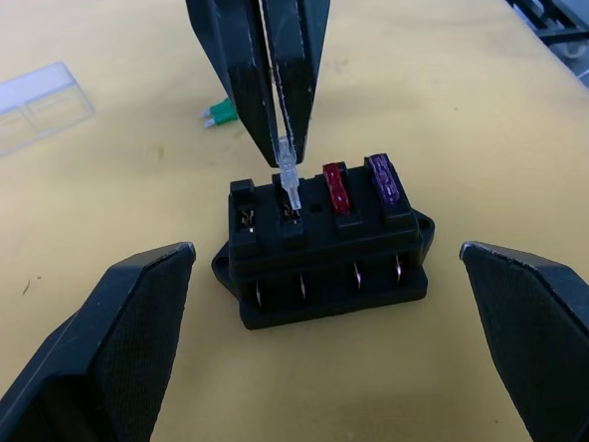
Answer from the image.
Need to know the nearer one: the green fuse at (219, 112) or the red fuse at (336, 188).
The nearer to the camera, of the green fuse at (219, 112) and the red fuse at (336, 188), is the red fuse.
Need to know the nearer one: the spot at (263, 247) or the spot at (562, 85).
The nearer to the camera, of the spot at (263, 247) and the spot at (562, 85), is the spot at (263, 247).
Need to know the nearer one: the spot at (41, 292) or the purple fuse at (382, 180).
The nearer to the camera, of the spot at (41, 292) and the purple fuse at (382, 180), is the purple fuse at (382, 180).
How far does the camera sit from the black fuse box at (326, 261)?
The z-distance from the camera to the black fuse box at (326, 261) is 12.0 cm.
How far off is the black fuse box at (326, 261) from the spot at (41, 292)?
The segment joining the spot at (41, 292) and the black fuse box at (326, 261) has a length of 11.4 cm.
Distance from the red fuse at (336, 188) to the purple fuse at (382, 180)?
The direct distance between the purple fuse at (382, 180) and the red fuse at (336, 188) works out to 1.5 cm.
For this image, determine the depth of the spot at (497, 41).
The camera depth at the spot at (497, 41) is 23.6 cm.
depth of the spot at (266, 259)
Seen from the camera, the spot at (266, 259) lies at a depth of 11.7 cm.
